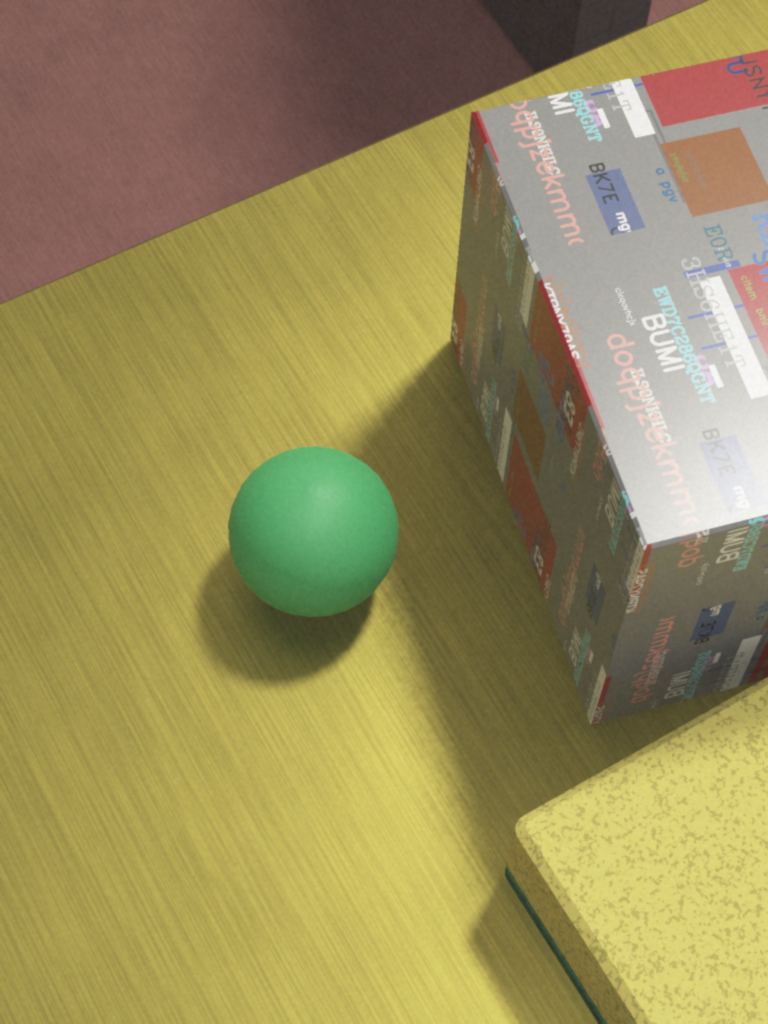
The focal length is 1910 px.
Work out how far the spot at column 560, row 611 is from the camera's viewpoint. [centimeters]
44.8 cm
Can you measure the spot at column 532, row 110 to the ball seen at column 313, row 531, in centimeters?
10.4 cm
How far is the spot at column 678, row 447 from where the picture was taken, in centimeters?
37.8 cm
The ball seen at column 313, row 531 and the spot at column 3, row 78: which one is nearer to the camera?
The ball seen at column 313, row 531
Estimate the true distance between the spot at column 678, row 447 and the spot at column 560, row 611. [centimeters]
8.1 cm
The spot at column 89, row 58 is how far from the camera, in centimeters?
162.9 cm
